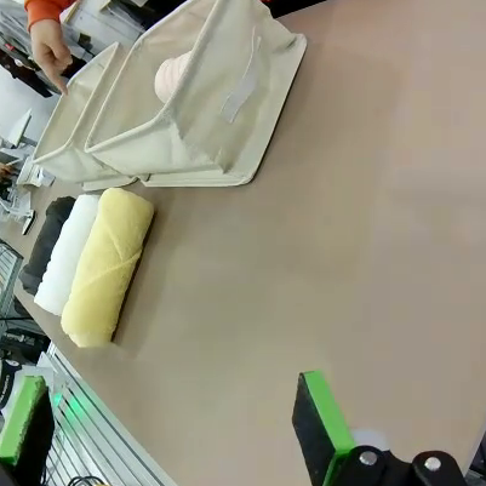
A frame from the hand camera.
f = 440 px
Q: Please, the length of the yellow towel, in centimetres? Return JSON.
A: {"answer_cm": 22.3}
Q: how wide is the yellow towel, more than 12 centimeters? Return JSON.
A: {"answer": false}
